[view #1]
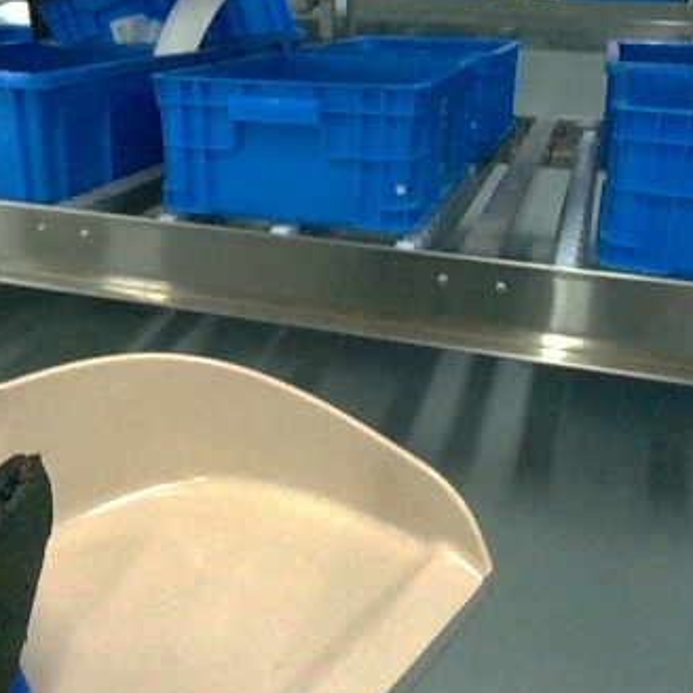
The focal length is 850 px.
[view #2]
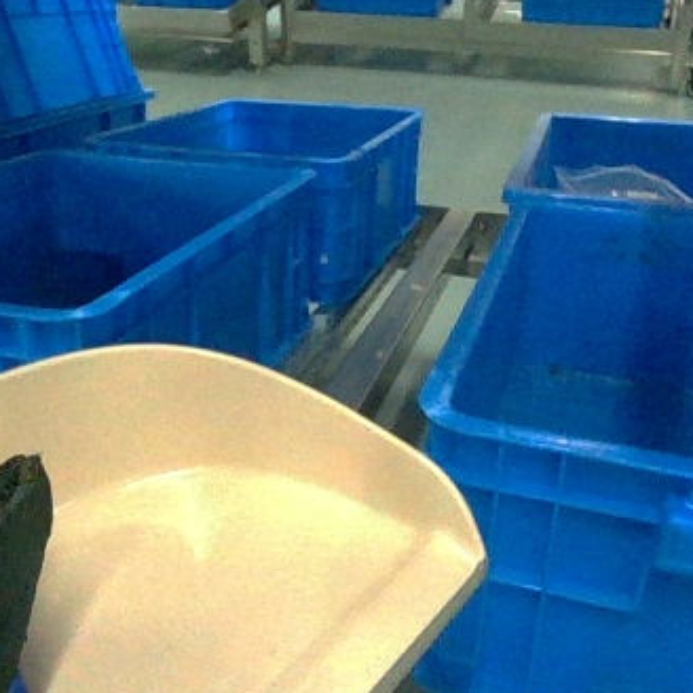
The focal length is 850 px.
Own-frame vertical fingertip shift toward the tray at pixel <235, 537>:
Down
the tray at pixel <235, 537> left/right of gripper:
Left
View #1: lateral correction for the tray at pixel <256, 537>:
3 cm to the left
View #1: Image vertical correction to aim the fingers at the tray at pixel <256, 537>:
Down
